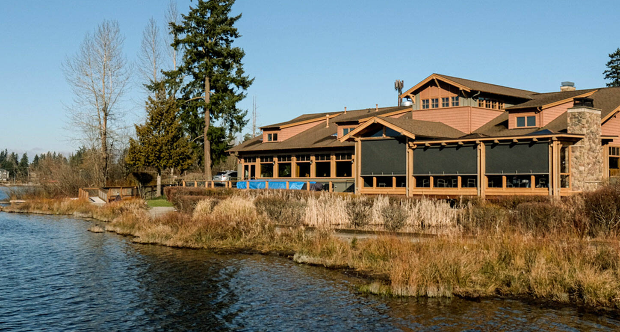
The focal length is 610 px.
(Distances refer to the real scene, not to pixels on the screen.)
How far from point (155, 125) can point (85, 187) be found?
11.7 meters

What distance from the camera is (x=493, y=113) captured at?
132 ft

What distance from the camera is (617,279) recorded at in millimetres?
13790

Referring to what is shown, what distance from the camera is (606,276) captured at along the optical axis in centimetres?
1380

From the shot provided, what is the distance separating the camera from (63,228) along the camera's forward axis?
1451 inches

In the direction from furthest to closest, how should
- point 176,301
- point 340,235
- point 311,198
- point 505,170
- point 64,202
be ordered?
point 64,202, point 505,170, point 311,198, point 340,235, point 176,301

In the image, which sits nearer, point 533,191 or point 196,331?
point 196,331

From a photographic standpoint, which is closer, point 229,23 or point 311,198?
point 311,198

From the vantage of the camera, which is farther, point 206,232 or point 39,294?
point 206,232

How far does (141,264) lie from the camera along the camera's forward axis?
2164 centimetres

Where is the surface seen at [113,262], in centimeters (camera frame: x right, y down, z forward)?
(-708, 349, 2222)

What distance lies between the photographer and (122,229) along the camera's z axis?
33.0 meters

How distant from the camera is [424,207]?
77.1 ft

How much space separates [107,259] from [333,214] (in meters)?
9.07

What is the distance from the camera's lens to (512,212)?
2095 centimetres

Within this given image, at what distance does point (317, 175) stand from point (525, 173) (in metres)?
20.6

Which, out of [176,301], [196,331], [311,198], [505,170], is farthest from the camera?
[505,170]

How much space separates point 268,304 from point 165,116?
36.7 meters

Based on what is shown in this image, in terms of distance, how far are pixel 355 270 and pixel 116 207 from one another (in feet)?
87.9

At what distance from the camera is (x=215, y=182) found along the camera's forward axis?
168 feet

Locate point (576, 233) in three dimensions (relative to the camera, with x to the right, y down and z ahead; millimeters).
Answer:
(8255, 2089, 18537)

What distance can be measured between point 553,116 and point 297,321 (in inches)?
1123

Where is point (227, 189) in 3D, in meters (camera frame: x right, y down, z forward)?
(-5.11, 1.44, 37.77)
